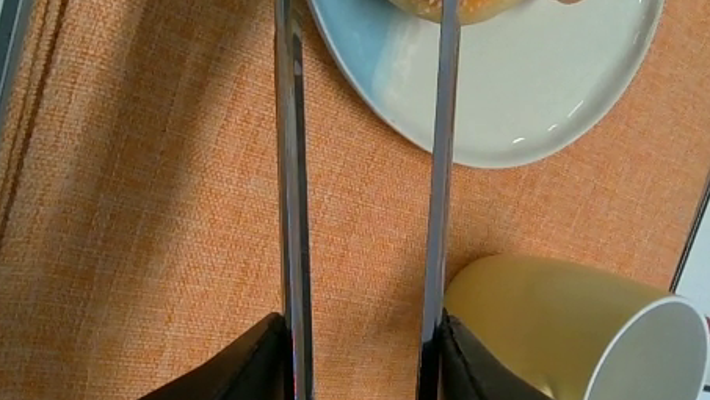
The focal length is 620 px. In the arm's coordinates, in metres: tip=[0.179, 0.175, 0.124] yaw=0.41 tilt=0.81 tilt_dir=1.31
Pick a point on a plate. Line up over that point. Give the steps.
Plate: pixel (532, 98)
Spot straight below the gripper: (220, 238)
Offset right in the image ≈ 0.151 m
Offset up in the image ≈ 0.051 m
Image right, in the arm's axes = (cos(yaw), sin(yaw)) = (cos(0.41), sin(0.41)) = (0.917, 0.399)
Image up, in the arm's axes = (-sin(yaw), cos(yaw)) = (-0.399, 0.917)
Move = offset right · image right + offset up · image up = 0.151 · (0.917, 0.399) + 0.051 · (-0.399, 0.917) = (0.118, 0.107) m
Target = tip + move = (0.179, 0.175) + (0.118, 0.107) = (0.297, 0.282) m
Distance to move = √(0.118² + 0.107²) = 0.159 m
Lined up already (within 0.02 m)? 0.159 ≥ 0.02, so no
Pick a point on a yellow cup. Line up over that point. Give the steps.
Yellow cup: pixel (532, 322)
Spot straight below the gripper: (220, 238)
Offset right in the image ≈ 0.106 m
Offset up in the image ≈ -0.035 m
Image right, in the arm's axes = (cos(yaw), sin(yaw)) = (cos(0.41), sin(0.41)) = (0.917, 0.399)
Image up, in the arm's axes = (-sin(yaw), cos(yaw)) = (-0.399, 0.917)
Move = offset right · image right + offset up · image up = 0.106 · (0.917, 0.399) + (-0.035) · (-0.399, 0.917) = (0.111, 0.010) m
Target = tip + move = (0.179, 0.175) + (0.111, 0.010) = (0.290, 0.185) m
Distance to move = √(0.111² + 0.010²) = 0.111 m
Lined up already (within 0.02 m)? 0.111 ≥ 0.02, so no
